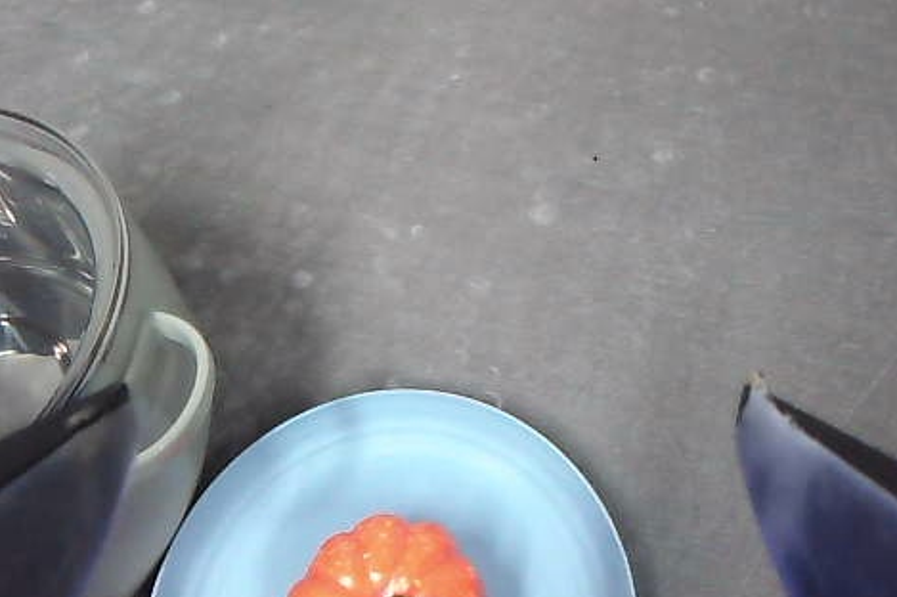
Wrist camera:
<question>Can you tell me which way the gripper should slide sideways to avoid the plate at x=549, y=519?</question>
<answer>Left</answer>
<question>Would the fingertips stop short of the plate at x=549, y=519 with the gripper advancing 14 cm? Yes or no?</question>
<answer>Yes</answer>
